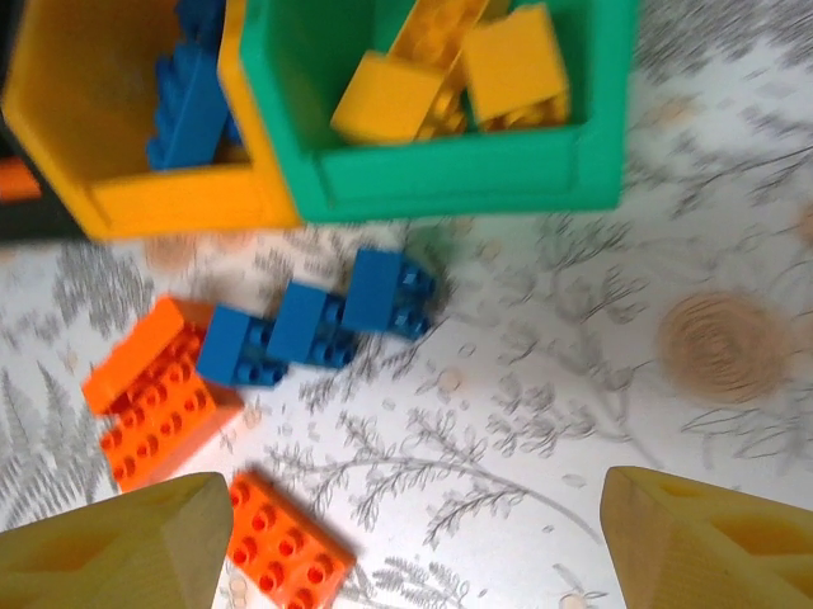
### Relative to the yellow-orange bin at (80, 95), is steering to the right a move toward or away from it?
Away from.

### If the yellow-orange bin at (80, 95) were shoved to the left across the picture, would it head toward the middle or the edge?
The edge.

